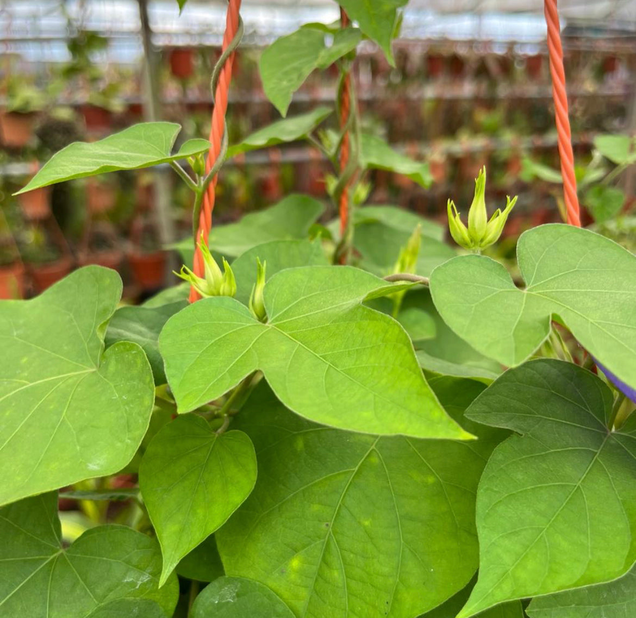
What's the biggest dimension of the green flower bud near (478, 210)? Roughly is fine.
27 mm.
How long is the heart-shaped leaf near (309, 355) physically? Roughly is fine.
95 mm.
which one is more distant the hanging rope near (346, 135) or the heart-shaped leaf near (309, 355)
The hanging rope.
